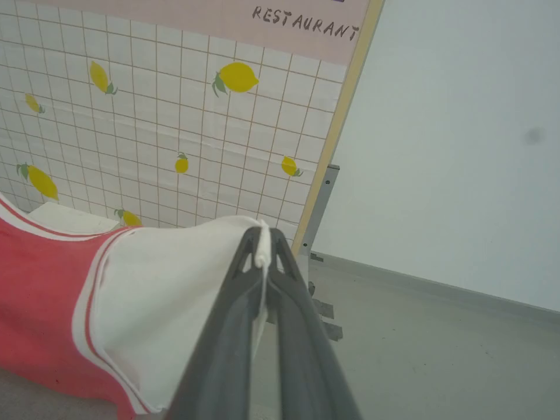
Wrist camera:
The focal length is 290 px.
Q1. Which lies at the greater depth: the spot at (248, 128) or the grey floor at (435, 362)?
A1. the grey floor at (435, 362)

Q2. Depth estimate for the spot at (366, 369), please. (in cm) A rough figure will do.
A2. 74 centimetres

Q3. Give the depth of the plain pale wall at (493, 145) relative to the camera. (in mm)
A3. 708 millimetres

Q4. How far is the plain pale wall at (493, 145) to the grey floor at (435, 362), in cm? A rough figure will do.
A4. 57 centimetres

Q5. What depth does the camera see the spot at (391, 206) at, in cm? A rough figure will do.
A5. 82 centimetres

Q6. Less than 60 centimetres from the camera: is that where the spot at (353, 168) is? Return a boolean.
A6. false

